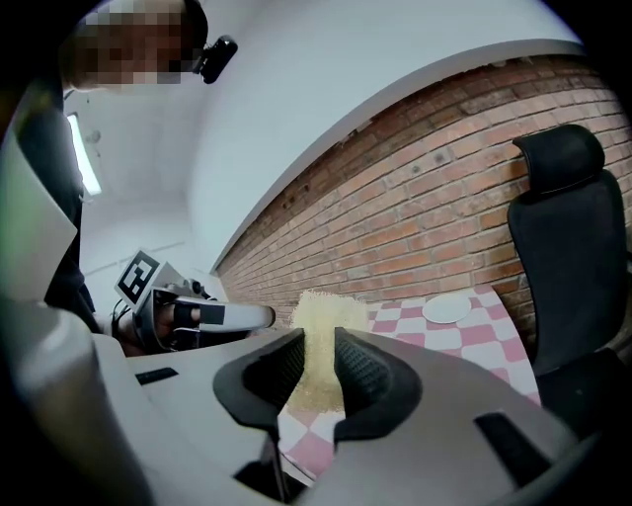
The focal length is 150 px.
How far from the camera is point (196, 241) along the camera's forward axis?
242.7 cm

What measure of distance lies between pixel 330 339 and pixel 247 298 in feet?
6.247

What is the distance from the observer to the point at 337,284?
76.8 centimetres

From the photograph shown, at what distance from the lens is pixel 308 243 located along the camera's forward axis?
0.819 meters

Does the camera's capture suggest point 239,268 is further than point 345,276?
Yes

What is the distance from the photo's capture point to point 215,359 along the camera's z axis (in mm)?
54

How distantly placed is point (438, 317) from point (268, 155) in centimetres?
94.6

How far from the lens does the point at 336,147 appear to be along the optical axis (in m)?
0.568

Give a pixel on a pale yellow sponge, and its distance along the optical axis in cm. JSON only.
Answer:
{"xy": [322, 341], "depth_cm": 10.9}

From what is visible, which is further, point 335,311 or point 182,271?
point 182,271

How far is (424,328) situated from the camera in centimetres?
36.2

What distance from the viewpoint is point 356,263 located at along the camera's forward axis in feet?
2.181

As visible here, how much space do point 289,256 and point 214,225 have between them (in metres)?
1.042

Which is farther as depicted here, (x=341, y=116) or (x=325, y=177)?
(x=325, y=177)

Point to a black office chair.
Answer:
(568, 256)

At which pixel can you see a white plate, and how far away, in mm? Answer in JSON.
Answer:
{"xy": [446, 308], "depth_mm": 375}

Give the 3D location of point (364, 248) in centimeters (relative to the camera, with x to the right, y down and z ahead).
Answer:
(20.1, -2.4, 62.3)

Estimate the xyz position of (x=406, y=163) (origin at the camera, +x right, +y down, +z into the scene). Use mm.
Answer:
(311, -319, 433)

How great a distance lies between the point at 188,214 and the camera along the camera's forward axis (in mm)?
2441

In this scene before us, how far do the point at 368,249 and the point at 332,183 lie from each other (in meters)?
0.336
